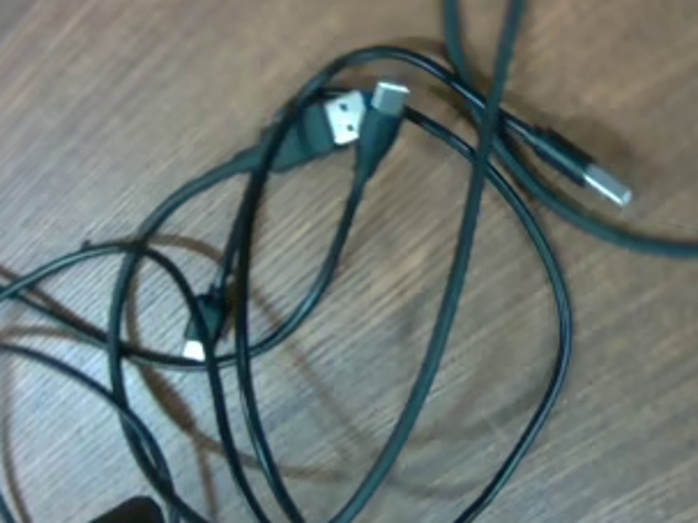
Question: The spot at (21,339) — depth? Tell me briefly.
Answer: 11.2 inches or so.

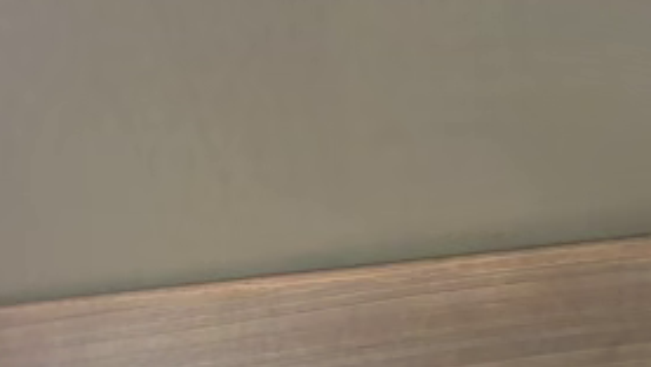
Question: The spot at (405,274) — depth? Tell me briefly.
Answer: 23.0 inches or so.

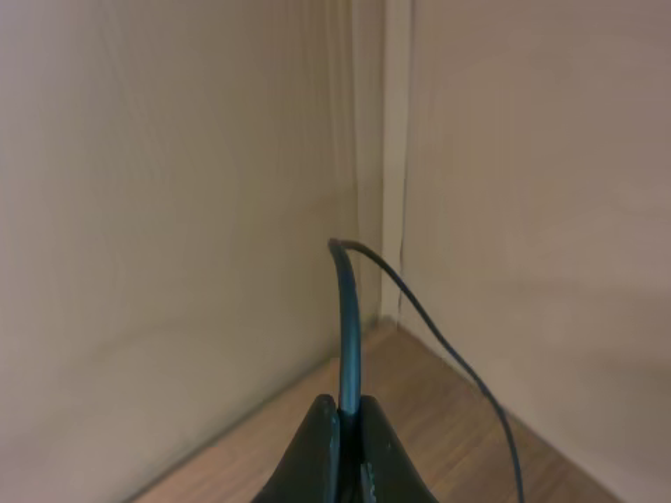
Question: The spot at (65,433) — depth? Tell me briefly.
Answer: 14.6 inches or so.

